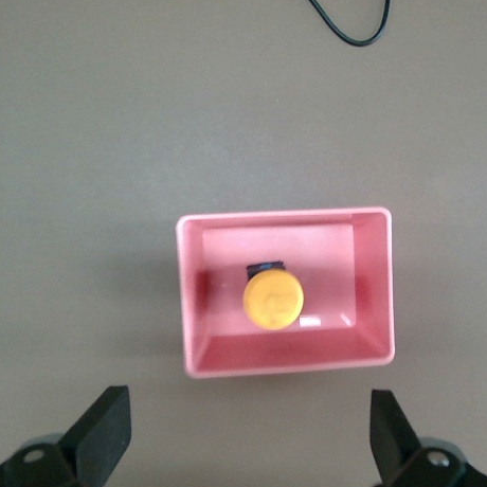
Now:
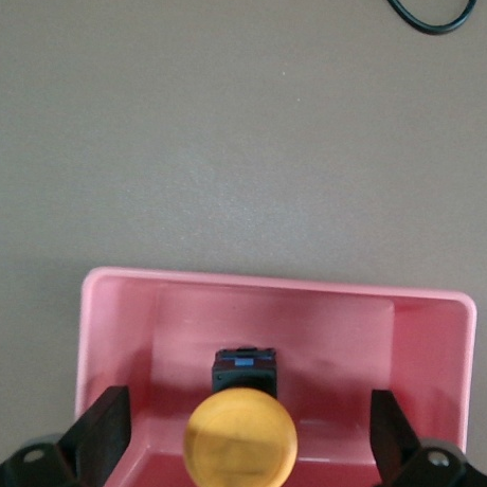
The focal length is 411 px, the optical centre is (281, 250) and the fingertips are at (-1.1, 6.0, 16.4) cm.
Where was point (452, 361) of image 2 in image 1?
[382, 248]
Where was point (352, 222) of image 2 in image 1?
[320, 177]
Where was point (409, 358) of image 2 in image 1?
[362, 255]
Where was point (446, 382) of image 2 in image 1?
[380, 261]
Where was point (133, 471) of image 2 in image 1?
[206, 343]
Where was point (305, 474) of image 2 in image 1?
[307, 332]
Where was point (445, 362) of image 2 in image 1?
[379, 250]
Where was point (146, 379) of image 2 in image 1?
[204, 289]
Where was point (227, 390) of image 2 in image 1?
[262, 272]
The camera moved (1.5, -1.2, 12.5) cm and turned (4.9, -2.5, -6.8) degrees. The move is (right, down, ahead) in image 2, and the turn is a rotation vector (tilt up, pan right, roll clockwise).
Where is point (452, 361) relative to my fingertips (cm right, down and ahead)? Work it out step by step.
Match in image 1: (382, 248)
Lens distortion: small
Without the rotation = (382, 248) rotated by (-4.9, 2.5, 6.8) degrees = (399, 297)
Parallax in y = 297 - 361 = -64 px
Pixels from centre = 297 - 250 = 47 px
Depth = (focal length · move down - pixels from centre · move ahead) / parallax = (411 · (-1.2) - 47 · 12.5) / (-64) = (-493.2 - 587.5) / (-64) = -1080.7 / (-64) = 16.9 cm
Right of the camera = (x - centre x) · depth / focal length = (452 - 281) · 16.9 / 411 = 7.0 cm
Down from the camera = (y - centre y) · depth / focal length = (361 - 250) · 16.9 / 411 = 4.6 cm
Offset = (right, down, depth) - fingertips = (7.0, 4.6, 16.9) - (-1.1, 6.0, 16.4) = (8.1, -1.4, 0.5) cm
Between the fingers? no
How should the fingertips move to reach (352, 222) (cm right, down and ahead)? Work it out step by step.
Match in image 1: (320, 177)
Lens distortion: small
Without the rotation = (320, 177) rotated by (-4.9, 2.5, 6.8) degrees = (344, 219)
Parallax in x = 344 - 352 = -8 px, too small to triangulate
Depth ≈ 22.0 cm
Right of the camera = (x - centre x) · depth / focal length = (352 - 281) · 22.0 / 411 = 3.8 cm
Down from the camera = (y - centre y) · depth / focal length = (222 - 250) · 22.0 / 411 = -1.5 cm
Offset = (right, down, depth) - fingertips = (3.8, -1.5, 22.0) - (-1.1, 6.0, 16.4) = (4.9, -7.5, 5.6) cm
Between the fingers? no
